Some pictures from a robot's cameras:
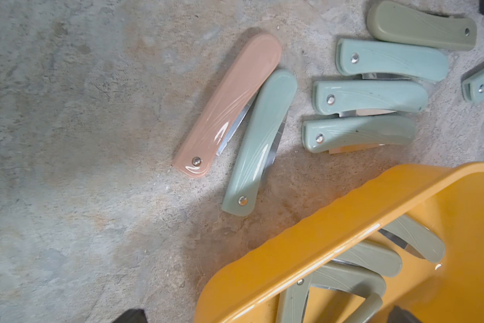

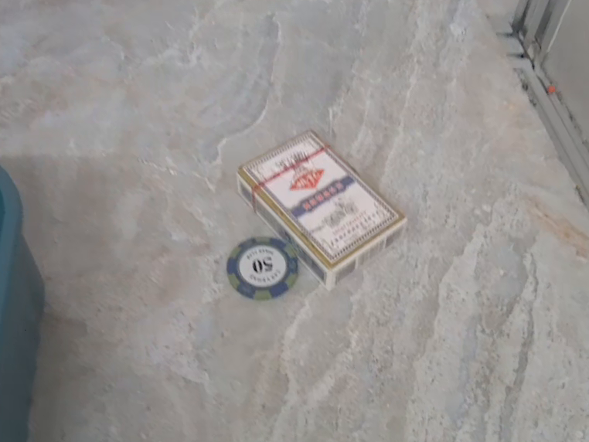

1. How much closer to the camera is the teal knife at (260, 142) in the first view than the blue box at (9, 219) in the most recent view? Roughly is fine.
0.05 meters
